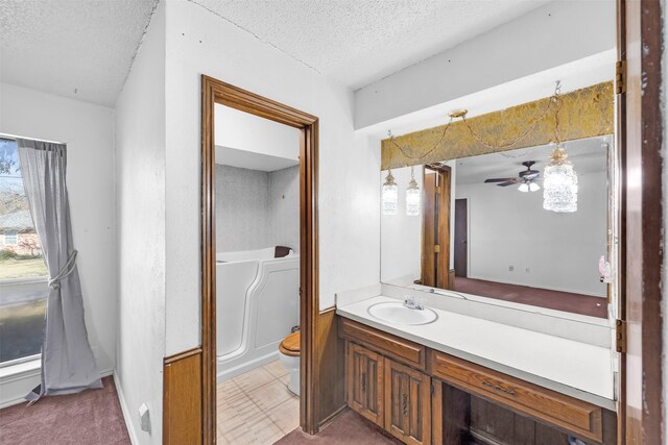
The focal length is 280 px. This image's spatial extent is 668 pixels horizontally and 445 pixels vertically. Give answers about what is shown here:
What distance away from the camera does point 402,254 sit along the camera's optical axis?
7.59 feet

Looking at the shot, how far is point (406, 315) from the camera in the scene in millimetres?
2066

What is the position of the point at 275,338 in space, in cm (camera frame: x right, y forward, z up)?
(-60, 288, -118)

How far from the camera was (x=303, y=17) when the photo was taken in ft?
4.60

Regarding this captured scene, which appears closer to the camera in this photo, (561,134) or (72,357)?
(561,134)

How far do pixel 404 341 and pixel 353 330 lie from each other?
0.39 metres

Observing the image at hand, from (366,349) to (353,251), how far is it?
0.68m

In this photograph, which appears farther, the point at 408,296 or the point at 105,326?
the point at 105,326

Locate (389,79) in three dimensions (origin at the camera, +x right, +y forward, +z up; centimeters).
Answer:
(38, 193, 98)

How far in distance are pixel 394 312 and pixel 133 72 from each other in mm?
2447

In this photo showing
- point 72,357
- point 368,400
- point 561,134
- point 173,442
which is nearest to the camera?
point 173,442

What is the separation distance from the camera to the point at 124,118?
2.11 meters

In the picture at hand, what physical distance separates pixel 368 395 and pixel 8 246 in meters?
2.96

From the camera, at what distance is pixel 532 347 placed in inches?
55.9

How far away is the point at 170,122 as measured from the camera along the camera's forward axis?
1230mm

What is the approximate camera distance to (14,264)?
2.24 meters

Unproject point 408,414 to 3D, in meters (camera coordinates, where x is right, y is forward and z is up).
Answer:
(0.43, 1.63, -1.11)

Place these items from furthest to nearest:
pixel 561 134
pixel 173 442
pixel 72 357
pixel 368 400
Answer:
pixel 72 357 → pixel 368 400 → pixel 561 134 → pixel 173 442

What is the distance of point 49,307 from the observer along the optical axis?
2.25m

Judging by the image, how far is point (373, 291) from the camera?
2297 millimetres

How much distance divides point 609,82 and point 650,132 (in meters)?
1.37

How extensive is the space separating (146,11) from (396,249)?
2149mm

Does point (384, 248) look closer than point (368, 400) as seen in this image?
No
